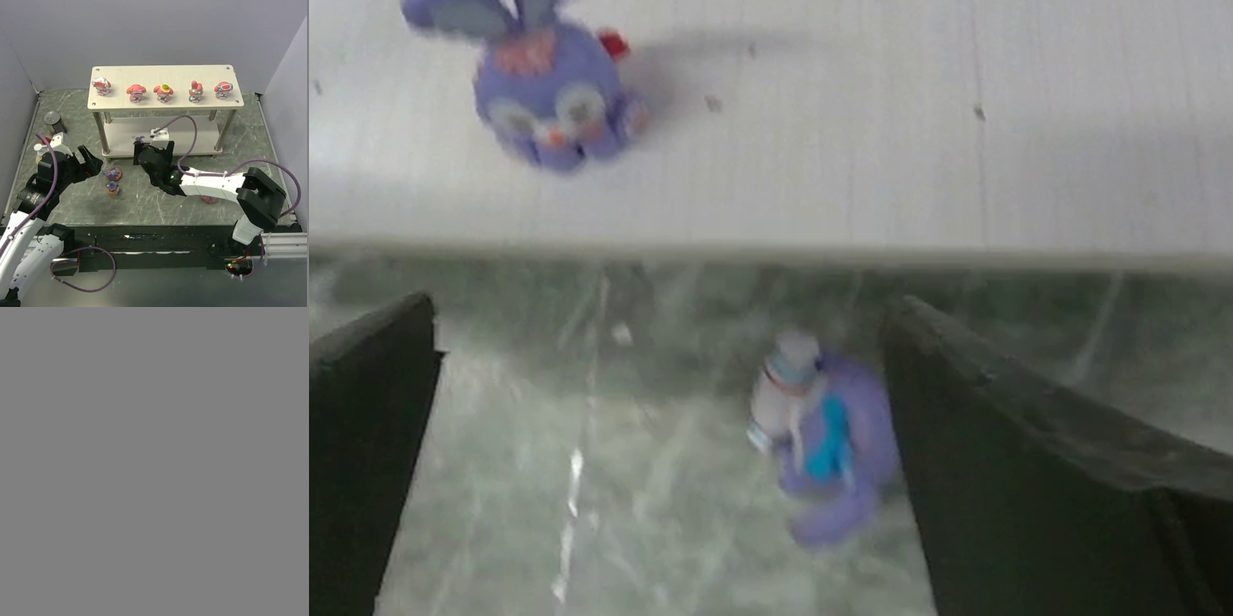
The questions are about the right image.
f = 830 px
Seen from the wrist camera, the purple rabbit-eared toy located at 534,77 is offset from the fingertips by 0.031 m left.
The purple rabbit-eared toy located at 534,77 lies ahead of the gripper tips, along the gripper axis, by 0.069 m.
